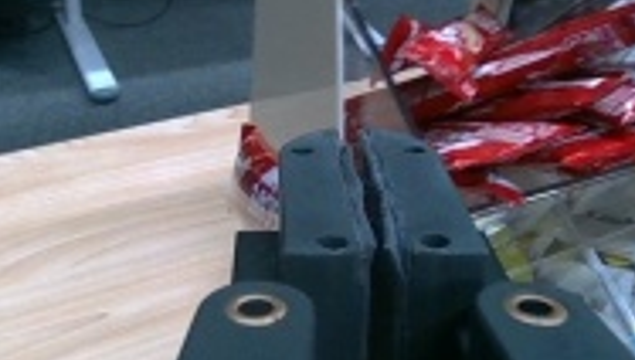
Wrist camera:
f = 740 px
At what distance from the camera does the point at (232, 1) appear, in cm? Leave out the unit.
213.3
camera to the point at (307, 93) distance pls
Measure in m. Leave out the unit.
0.288
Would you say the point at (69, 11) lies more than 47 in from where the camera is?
yes
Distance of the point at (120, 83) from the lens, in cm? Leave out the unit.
173.5
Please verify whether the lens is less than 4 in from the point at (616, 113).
no
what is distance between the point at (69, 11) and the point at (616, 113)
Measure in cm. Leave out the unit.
177.2
